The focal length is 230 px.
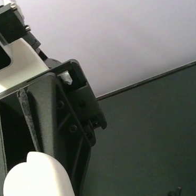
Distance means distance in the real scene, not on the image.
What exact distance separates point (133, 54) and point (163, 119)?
0.228m

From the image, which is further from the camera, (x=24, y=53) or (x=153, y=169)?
(x=153, y=169)

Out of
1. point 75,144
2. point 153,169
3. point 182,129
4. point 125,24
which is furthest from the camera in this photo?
point 125,24

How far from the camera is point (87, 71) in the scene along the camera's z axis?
2.358 ft

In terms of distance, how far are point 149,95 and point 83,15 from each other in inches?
11.79

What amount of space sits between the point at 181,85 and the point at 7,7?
62.3 centimetres

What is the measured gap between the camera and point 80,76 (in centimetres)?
17.3

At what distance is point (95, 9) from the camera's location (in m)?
0.606

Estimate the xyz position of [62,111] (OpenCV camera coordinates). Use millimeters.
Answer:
(-25, 9, 157)

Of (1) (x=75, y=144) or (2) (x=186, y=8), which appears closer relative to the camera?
(1) (x=75, y=144)

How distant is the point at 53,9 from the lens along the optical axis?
22.67 inches

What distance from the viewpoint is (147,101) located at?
674 millimetres

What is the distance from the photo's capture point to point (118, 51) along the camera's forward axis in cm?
70.1

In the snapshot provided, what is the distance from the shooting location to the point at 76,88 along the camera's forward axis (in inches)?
6.85

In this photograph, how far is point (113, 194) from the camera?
0.497m

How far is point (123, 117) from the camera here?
0.649 m

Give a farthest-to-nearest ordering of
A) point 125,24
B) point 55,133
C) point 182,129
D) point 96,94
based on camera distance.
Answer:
point 96,94 > point 125,24 > point 182,129 > point 55,133

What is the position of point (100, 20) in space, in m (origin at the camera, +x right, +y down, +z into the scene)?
(0.006, -0.215, 0.630)

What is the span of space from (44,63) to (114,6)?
0.502 m

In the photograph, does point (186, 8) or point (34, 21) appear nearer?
point (34, 21)

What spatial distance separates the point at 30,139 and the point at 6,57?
64 mm

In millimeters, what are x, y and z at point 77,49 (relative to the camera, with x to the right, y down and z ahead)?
(-61, -143, 664)

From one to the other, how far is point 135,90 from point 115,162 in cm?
25.7
